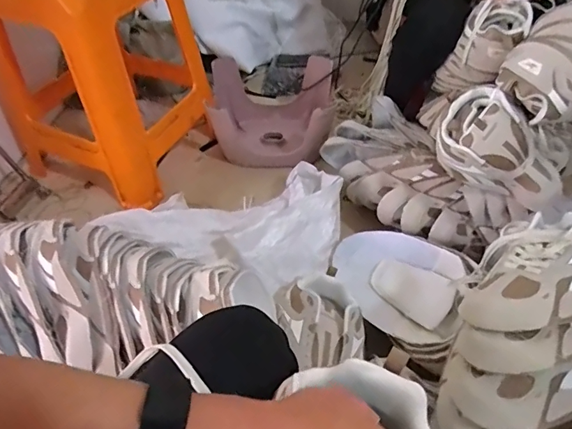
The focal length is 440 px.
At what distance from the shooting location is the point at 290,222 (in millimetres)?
800

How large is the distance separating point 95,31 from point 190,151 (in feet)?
1.22

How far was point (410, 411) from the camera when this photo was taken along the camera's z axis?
0.35 metres

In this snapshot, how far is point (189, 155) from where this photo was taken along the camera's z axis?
110.6 centimetres

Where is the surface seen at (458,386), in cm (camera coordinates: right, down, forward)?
(21.1, 21.1, 54.5)

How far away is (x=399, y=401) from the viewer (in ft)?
1.17

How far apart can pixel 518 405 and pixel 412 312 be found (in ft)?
0.90

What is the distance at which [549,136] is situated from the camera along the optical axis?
2.560 feet

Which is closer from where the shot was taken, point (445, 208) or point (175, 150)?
point (445, 208)

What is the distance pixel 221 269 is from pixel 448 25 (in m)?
0.74

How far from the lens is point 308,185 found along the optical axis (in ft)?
3.12

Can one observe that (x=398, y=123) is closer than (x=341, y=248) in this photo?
No

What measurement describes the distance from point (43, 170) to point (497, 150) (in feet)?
3.31

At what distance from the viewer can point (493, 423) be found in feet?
1.68

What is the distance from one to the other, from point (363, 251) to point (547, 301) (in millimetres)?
338

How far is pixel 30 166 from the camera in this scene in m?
1.07

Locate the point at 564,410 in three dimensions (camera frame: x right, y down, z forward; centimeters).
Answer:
(32.0, 22.6, 51.1)

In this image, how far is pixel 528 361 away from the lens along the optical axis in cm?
49.4

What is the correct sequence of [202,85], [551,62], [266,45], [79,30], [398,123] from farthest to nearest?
[266,45]
[202,85]
[398,123]
[79,30]
[551,62]

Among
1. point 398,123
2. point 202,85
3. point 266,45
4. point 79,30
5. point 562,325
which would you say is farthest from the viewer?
point 266,45

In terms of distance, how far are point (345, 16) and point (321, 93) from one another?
555 millimetres

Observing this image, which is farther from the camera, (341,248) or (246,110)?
(246,110)

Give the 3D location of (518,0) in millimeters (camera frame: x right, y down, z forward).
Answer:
(414, -381, 789)
